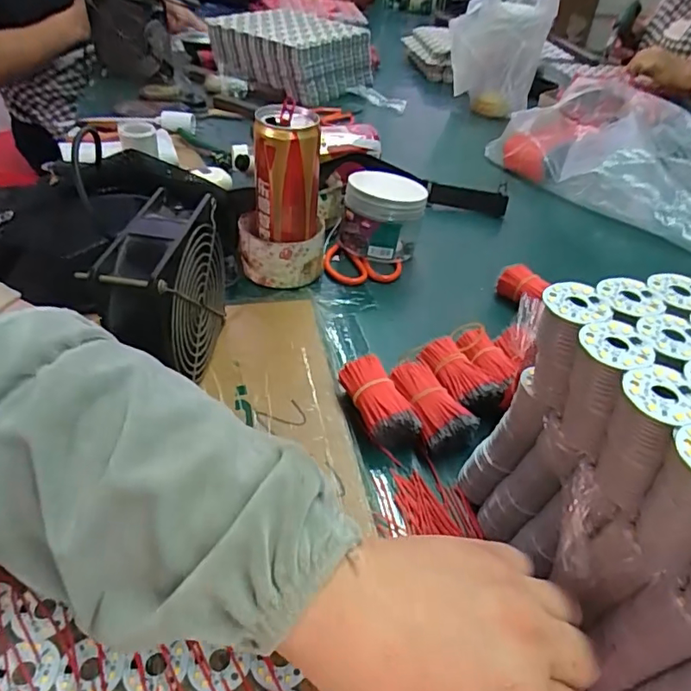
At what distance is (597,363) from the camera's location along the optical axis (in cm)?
22.6

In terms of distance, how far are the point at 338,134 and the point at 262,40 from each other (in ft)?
1.189

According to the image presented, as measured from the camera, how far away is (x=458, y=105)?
3.416 ft

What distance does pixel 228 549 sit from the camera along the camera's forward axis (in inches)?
7.60

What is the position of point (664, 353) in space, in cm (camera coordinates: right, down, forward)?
(13.9, 0.4, 22.7)

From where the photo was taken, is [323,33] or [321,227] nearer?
[321,227]

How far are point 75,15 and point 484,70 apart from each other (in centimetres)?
77.5

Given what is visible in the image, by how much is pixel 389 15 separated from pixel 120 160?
5.025 ft

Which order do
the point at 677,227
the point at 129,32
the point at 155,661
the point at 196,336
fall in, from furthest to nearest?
the point at 129,32, the point at 677,227, the point at 196,336, the point at 155,661

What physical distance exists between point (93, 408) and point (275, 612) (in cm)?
11.2

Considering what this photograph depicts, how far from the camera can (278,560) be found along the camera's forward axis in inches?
7.79

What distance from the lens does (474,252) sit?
2.244ft

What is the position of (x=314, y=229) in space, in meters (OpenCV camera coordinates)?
(-0.029, -0.110, 0.513)

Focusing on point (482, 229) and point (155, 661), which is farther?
point (482, 229)

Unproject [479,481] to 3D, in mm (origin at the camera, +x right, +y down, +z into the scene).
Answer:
(88, 90, 342)

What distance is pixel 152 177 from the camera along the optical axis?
50.8cm

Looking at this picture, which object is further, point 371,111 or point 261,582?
point 371,111

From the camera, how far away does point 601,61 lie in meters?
1.333

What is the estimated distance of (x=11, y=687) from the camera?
0.250 meters

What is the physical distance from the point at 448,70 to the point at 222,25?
46.3 cm

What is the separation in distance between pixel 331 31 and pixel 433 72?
261 millimetres

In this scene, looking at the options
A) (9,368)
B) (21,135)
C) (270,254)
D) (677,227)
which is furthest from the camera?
(21,135)

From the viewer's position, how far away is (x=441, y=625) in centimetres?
19.3
